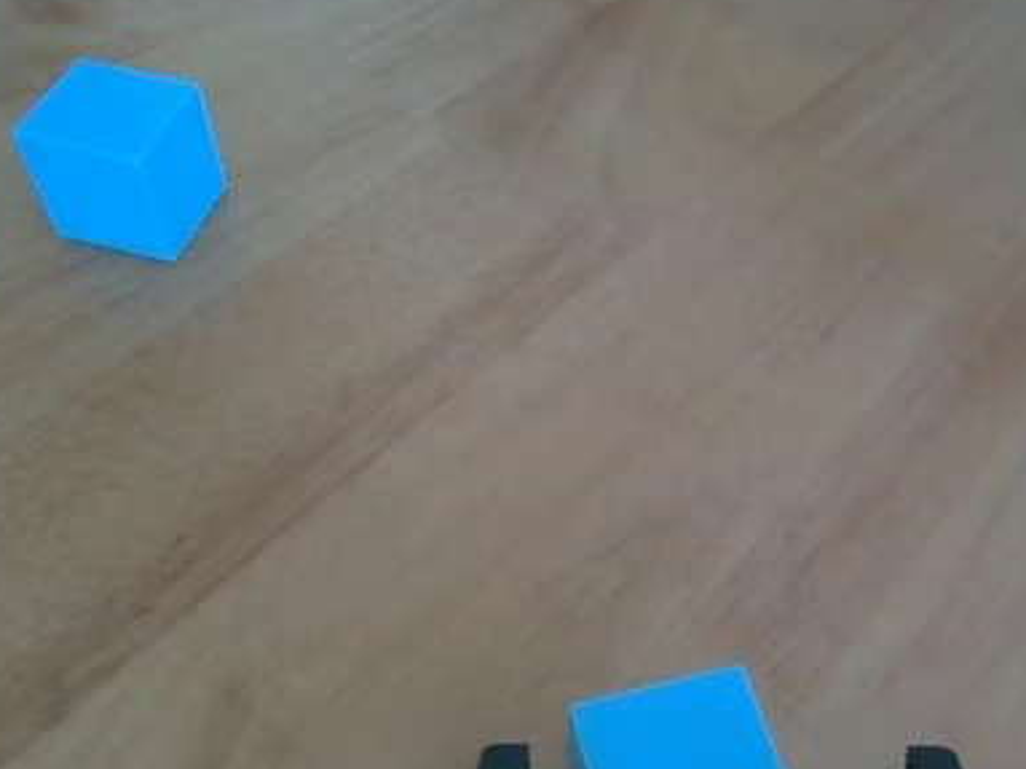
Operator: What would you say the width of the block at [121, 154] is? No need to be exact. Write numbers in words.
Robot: Forty-eight millimetres.
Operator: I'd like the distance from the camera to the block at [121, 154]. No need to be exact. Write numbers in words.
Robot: Two hundred thirty millimetres.
